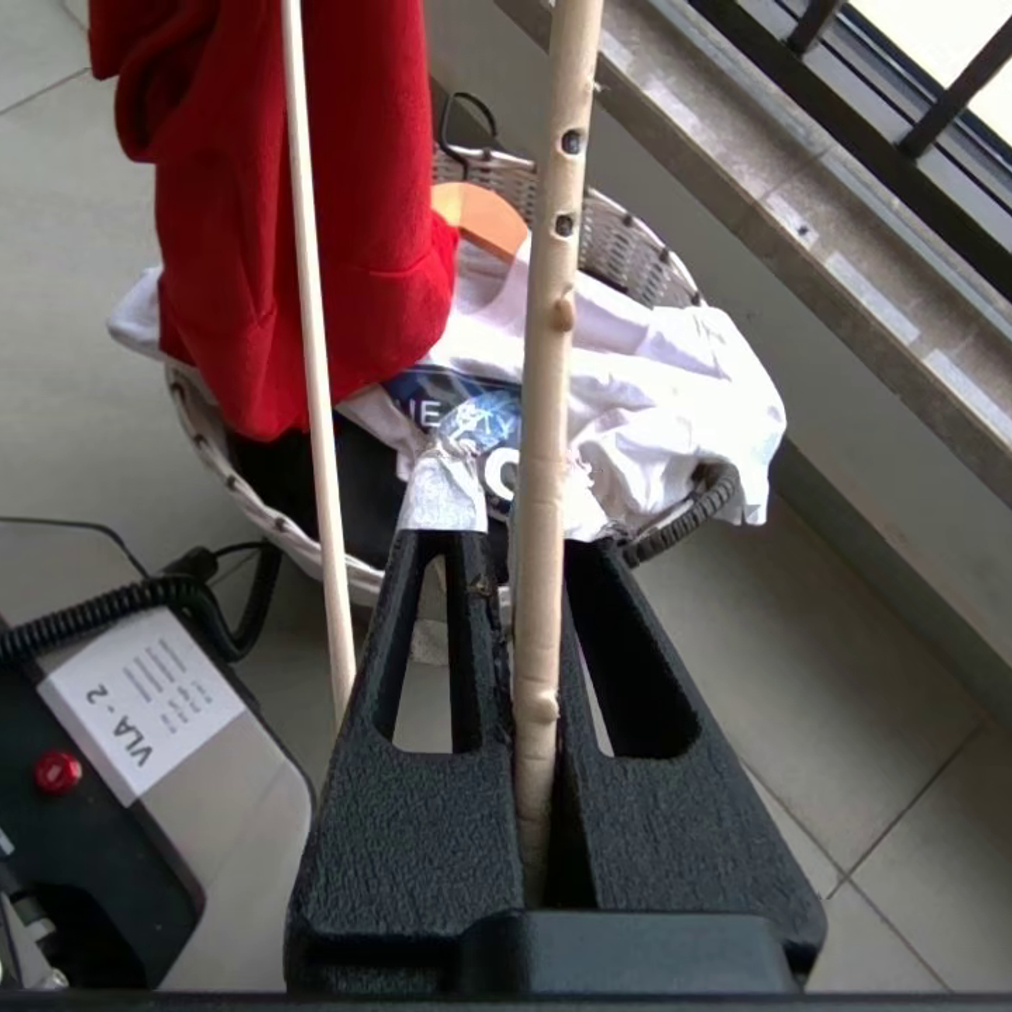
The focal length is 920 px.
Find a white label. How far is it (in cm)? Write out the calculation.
Position in the image: (142, 700)
Edge pixels: (81, 747), (202, 650)
Size in pixels = √((202 − 81)² + (747 − 650)²) = 155 px
Physical size ≈ 9.8 cm
Distance from the camera = focal length × physical size / size in pixels = 920 × 9.8 / 155 = 58.2 cm
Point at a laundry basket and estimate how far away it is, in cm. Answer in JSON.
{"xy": [623, 257], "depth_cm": 69.3}
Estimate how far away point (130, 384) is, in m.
0.958
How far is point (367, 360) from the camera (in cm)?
56.7
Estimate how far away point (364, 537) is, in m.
0.592
